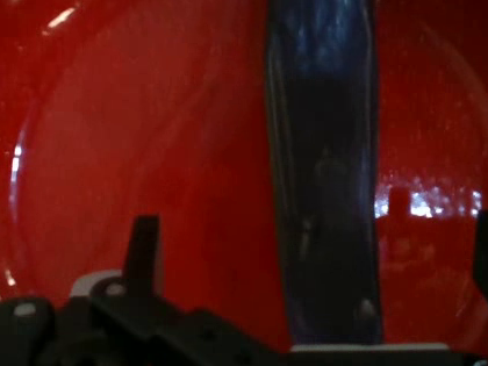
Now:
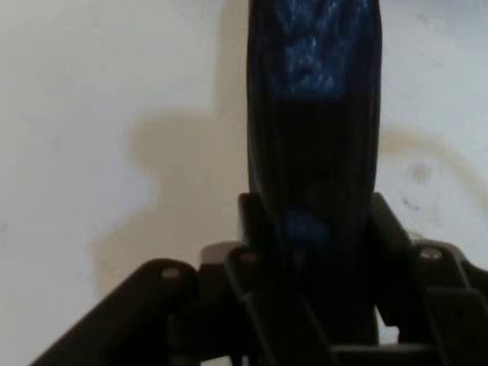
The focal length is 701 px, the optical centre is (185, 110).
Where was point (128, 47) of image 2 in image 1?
out of view
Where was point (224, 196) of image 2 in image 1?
out of view
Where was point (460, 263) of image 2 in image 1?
on the gripper
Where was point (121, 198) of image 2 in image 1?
out of view
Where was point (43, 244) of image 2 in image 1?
out of view
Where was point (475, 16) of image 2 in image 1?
out of view
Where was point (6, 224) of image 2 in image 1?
out of view
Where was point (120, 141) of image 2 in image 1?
out of view
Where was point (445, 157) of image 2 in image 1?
out of view
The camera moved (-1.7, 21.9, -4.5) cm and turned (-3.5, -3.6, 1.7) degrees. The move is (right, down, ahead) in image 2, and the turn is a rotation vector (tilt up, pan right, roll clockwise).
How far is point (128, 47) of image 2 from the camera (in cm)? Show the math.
Match in image 1: out of view, so can't triangulate
Depth by eye ~ 32.9 cm
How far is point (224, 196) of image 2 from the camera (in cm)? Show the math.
Match in image 1: out of view, so can't triangulate
Depth by eye ~ 31.4 cm
